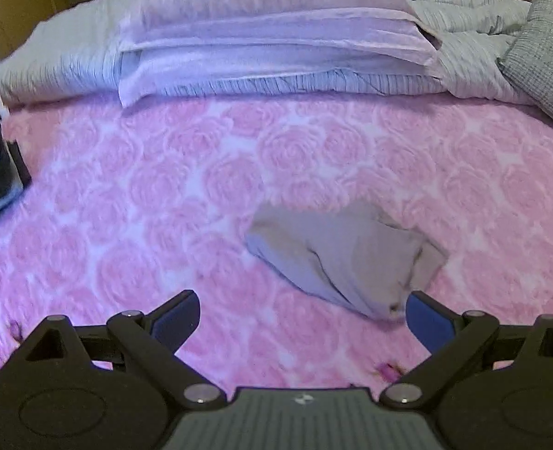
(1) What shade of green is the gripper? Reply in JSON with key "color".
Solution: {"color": "black, not green"}
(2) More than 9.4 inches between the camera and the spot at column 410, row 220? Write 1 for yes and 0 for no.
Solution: 1
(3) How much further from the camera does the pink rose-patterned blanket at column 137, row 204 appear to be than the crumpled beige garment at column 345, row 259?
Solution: 4.1 inches
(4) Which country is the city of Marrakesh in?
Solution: Marrakesh is in Morocco.
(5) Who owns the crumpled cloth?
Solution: The photo can't show who owns the cloth.
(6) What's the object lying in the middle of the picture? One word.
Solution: Cloth
